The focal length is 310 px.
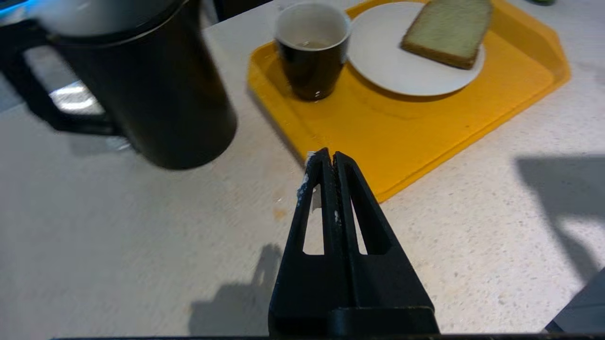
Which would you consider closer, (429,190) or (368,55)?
(429,190)

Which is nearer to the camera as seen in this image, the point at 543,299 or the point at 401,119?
the point at 543,299

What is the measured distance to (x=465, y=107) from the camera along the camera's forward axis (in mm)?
419

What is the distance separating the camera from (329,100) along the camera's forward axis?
42.5 cm

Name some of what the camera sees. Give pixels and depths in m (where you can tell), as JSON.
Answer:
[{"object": "dark mug", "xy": [312, 46]}, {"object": "black kettle", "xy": [142, 80], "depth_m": 0.265}, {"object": "pale green bread", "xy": [449, 30], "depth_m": 0.447}]

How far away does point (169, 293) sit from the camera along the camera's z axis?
308 millimetres

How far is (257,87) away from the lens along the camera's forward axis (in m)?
0.405

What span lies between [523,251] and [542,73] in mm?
282

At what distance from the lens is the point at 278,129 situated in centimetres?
40.6

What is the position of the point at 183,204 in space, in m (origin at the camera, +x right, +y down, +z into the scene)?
(-0.139, 0.037, 0.355)

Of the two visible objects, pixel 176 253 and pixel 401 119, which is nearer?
pixel 176 253

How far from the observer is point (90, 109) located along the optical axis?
41.5 centimetres

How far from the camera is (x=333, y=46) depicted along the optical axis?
0.340 metres

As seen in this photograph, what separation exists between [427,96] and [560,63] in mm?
202

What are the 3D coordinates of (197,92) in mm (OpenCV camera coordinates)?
(-107, -80, 311)

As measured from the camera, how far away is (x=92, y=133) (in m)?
0.340

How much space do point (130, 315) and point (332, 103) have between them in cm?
33.6

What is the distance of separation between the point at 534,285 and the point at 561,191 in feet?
0.407
